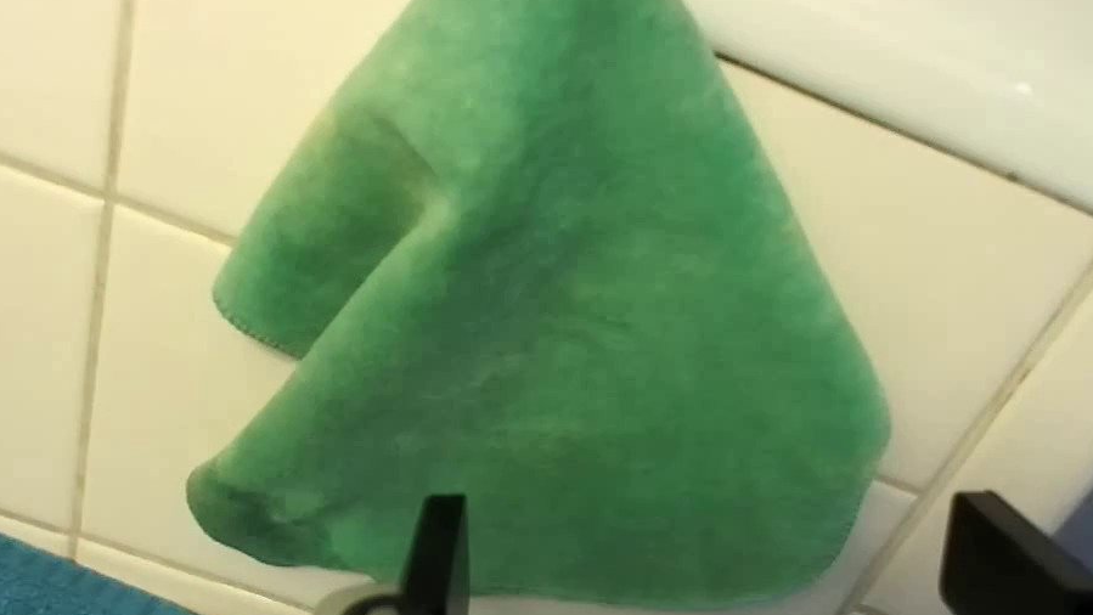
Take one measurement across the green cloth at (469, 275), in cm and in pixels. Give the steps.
Real span: about 14.5 cm
Endpoints: (229, 257), (839, 304)
Span in the image = sqrt((839 - 229)^2 + (304 - 257)^2) = 612 px
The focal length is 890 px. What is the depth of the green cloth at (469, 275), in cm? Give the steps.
Distance = focal length * real span / span in the image = 890 * 14.5 / 612 = 21.1 cm
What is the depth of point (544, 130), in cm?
17.6
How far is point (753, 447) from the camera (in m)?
0.230
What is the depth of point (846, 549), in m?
0.253
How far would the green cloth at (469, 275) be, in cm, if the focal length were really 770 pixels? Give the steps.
Distance = focal length * real span / span in the image = 770 * 14.5 / 612 = 18.2 cm
